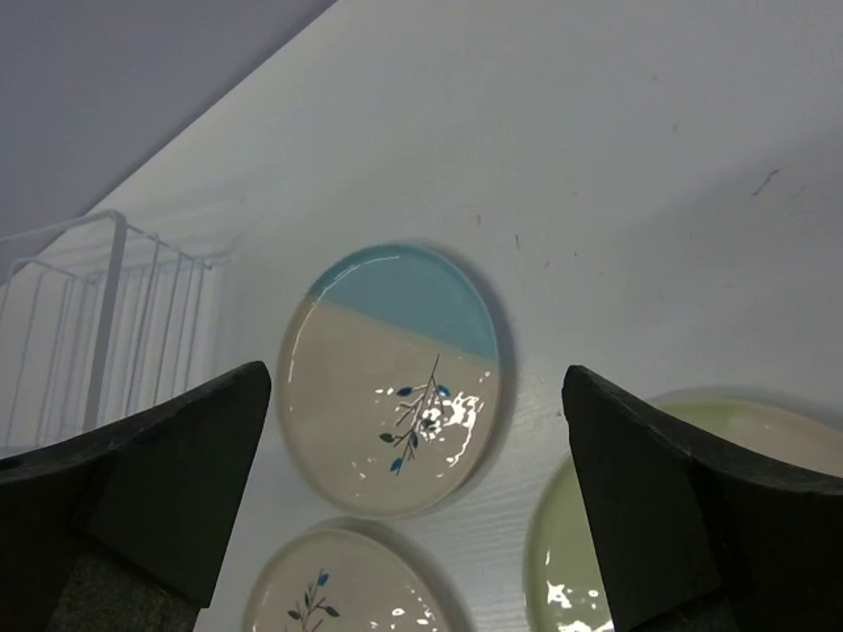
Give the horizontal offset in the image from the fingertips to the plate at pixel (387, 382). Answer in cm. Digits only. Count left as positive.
+3.0
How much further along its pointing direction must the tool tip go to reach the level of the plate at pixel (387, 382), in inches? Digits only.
5.3
